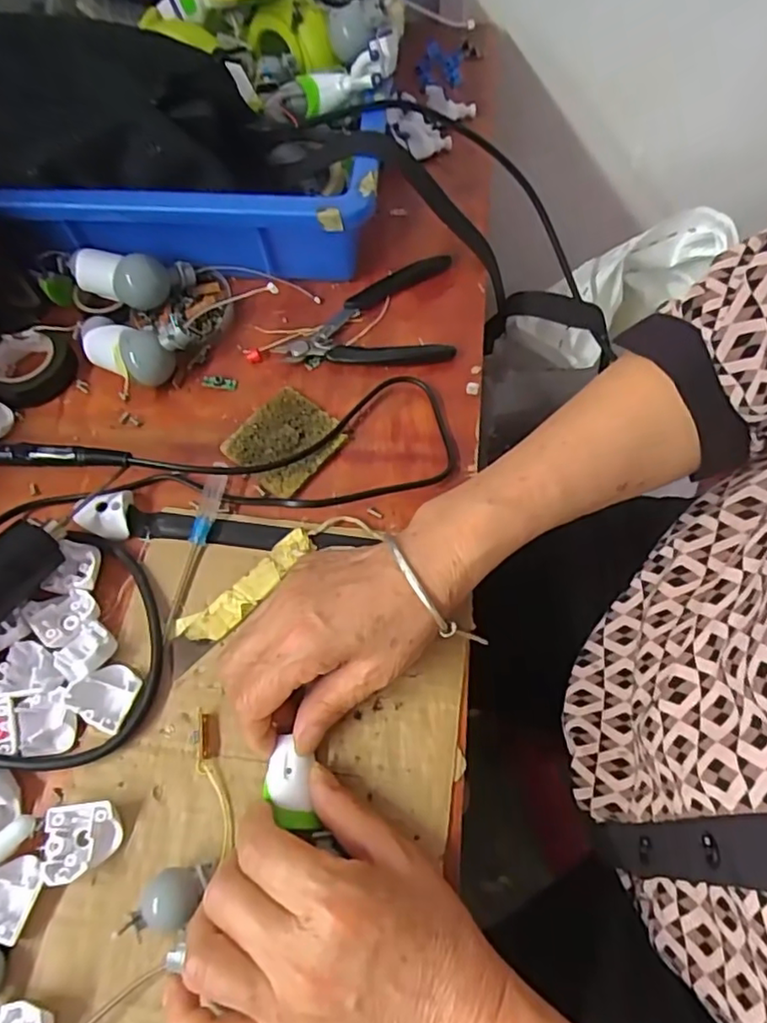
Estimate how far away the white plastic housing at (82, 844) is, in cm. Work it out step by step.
Edge pixels: (68, 805), (68, 884)
Real size ≈ 3.8 cm
Size in the image = 884 - 805 = 79 px
Focal length ≈ 630 px
Depth = focal length × real size / size in the image = 630 × 3.8 / 79 = 30.3 cm
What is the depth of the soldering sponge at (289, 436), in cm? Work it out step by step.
Edge pixels: (328, 413), (258, 486)
Real size ≈ 6.6 cm
Size in the image = √((328 - 258)² + (486 - 413)²) = 101 px
Depth = focal length × real size / size in the image = 630 × 6.6 / 101 = 41.2 cm
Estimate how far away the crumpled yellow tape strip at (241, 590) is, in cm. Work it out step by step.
Edge pixels: (174, 637), (309, 533)
Real size ≈ 9.7 cm
Size in the image = √((309 - 174)² + (637 - 533)²) = 170 px
Depth = focal length × real size / size in the image = 630 × 9.7 / 170 = 35.9 cm
